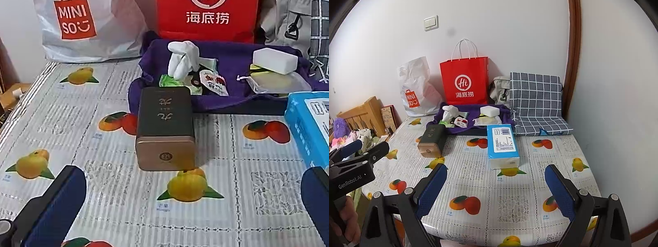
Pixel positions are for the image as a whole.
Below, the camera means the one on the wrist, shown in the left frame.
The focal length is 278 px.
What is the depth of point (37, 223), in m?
0.068
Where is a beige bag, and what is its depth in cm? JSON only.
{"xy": [285, 13], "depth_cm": 61.0}
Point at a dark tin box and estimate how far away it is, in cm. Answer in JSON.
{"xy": [166, 134], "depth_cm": 36.2}
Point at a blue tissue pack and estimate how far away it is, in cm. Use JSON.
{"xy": [325, 134], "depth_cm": 37.2}
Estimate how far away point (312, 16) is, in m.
0.548
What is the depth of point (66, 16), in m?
0.512
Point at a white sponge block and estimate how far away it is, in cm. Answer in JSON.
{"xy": [274, 60], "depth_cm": 52.5}
